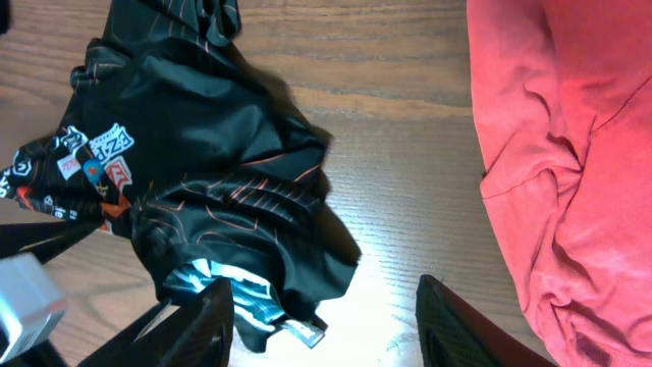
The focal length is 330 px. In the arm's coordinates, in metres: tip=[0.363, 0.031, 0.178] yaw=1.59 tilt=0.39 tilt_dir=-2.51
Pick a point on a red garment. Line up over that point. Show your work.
Red garment: at (562, 51)
Where the gripper would land: (376, 198)
Gap right in the image ≈ 0.123 m
Gap up in the image ≈ 0.109 m
Image right, in the arm's axes = (cos(yaw), sin(yaw)) = (cos(1.59), sin(1.59)) = (-0.019, 1.000)
Image up, in the arm's axes = (-sin(yaw), cos(yaw)) = (-1.000, -0.019)
Move = gap right × image right + gap up × image up = 0.123 × (-0.019, 1.000) + 0.109 × (-1.000, -0.019) = (-0.111, 0.121) m
Goal = tip + move = (0.363, 0.031) + (-0.111, 0.121) = (0.252, 0.152) m
Length of the move = √((-0.111)² + 0.121²) = 0.164 m
Lined up already (within 0.02 m)? 0.164 ≥ 0.02, so no
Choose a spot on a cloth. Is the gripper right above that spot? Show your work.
Cloth: at (175, 159)
Where the gripper would land: (376, 198)
Gap right in the image ≈ -0.152 m
Gap up in the image ≈ 0.032 m
Image right, in the arm's axes = (cos(yaw), sin(yaw)) = (cos(1.59), sin(1.59)) = (-0.019, 1.000)
Image up, in the arm's axes = (-sin(yaw), cos(yaw)) = (-1.000, -0.019)
Move = gap right × image right + gap up × image up = -0.152 × (-0.019, 1.000) + 0.032 × (-1.000, -0.019) = (-0.029, -0.153) m
Goal = tip + move = (0.363, 0.031) + (-0.029, -0.153) = (0.334, -0.122) m
Length of the move = √((-0.029)² + (-0.153)²) = 0.156 m
Lined up (within 0.02 m)? 0.156 ≥ 0.02, so no
